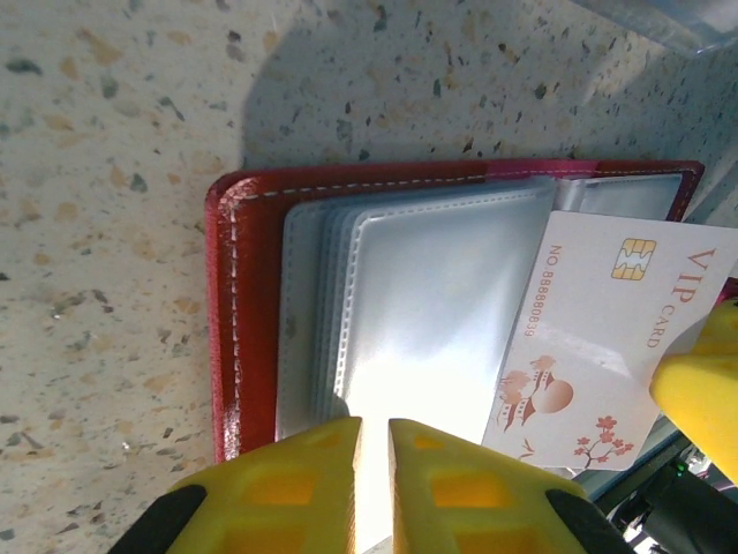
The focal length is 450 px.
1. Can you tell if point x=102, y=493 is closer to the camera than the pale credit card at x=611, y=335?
yes
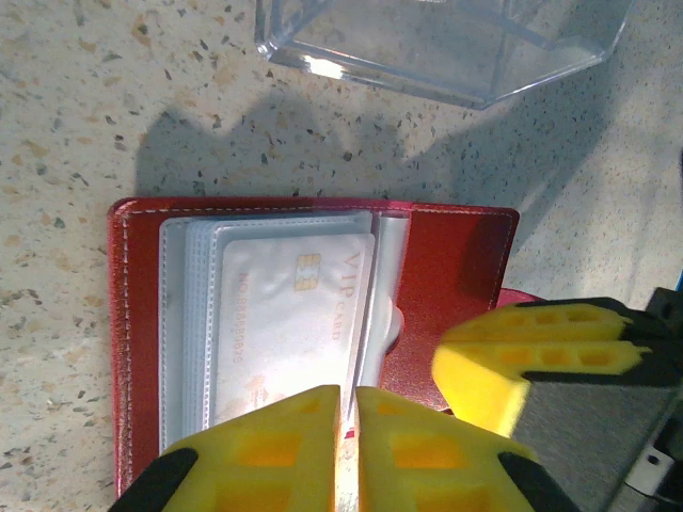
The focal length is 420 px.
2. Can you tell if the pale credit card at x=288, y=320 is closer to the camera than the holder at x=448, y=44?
yes
